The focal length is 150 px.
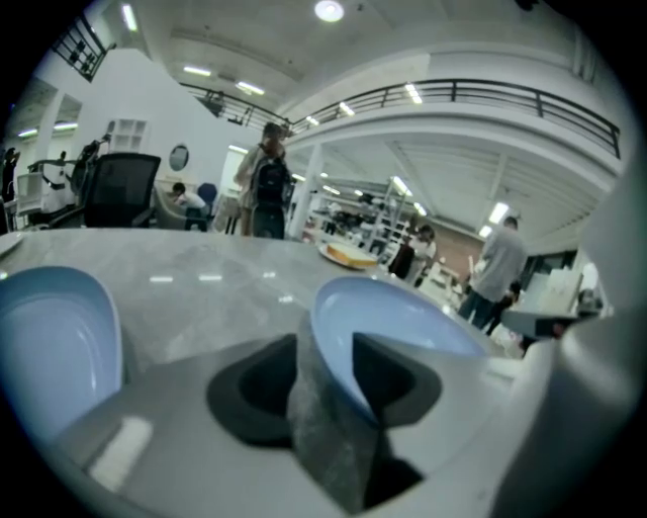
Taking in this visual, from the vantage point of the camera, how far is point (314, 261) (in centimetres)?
35.5

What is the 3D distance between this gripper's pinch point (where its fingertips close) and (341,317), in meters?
0.074

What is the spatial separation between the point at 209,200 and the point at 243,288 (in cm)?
370.7

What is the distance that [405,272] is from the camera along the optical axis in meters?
2.221

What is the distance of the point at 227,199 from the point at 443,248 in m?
6.117

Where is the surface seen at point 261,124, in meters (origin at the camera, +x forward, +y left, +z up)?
(3.860, 2.133, 4.504)

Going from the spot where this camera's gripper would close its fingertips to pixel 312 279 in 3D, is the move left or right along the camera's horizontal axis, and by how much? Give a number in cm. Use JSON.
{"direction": "left", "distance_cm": 3.0}

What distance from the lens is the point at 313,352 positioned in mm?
128

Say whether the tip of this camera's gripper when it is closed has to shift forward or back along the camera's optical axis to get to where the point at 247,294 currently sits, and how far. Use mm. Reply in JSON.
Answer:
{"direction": "forward", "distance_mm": 62}

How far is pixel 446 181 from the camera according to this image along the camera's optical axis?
272.1 cm

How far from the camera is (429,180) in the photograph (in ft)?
10.255

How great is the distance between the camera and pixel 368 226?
7.515 feet

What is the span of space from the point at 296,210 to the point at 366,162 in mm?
2294

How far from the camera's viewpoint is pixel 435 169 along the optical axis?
252.2 centimetres

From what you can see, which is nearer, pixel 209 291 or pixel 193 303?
pixel 193 303

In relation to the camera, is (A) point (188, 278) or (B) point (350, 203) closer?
(A) point (188, 278)

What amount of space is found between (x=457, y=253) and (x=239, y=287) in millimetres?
6153

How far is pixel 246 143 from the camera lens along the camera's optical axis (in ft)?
11.955

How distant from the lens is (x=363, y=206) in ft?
7.490

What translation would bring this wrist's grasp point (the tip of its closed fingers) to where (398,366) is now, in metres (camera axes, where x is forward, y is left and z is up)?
(-0.052, -0.026, 0.004)

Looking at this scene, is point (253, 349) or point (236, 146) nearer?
point (253, 349)

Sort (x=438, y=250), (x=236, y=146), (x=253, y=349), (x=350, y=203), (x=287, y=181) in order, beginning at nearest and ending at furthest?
(x=253, y=349) < (x=287, y=181) < (x=350, y=203) < (x=236, y=146) < (x=438, y=250)

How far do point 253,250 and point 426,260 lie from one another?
2676mm

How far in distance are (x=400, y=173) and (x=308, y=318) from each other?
4357 mm

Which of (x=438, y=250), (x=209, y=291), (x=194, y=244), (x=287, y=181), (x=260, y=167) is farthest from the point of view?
(x=438, y=250)

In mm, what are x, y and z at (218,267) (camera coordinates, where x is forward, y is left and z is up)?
(200, 159, -12)

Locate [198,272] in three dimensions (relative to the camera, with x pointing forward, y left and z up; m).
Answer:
(0.171, 0.171, -0.017)
